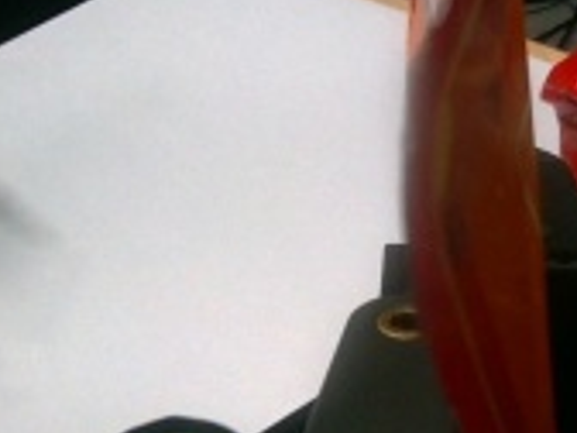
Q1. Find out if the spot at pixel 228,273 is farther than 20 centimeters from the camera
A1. Yep

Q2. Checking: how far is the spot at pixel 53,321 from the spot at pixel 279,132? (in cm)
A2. About 20.1 centimeters

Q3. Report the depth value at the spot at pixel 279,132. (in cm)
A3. About 56.6 centimeters

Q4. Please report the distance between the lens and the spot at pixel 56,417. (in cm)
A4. About 43.1 centimeters

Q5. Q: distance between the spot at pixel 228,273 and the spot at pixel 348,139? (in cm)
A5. About 13.7 centimeters

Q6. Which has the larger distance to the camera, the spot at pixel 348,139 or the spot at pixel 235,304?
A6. The spot at pixel 348,139

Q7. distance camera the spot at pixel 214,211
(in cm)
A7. About 52.0 centimeters

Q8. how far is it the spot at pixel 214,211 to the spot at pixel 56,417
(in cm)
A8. About 16.0 centimeters

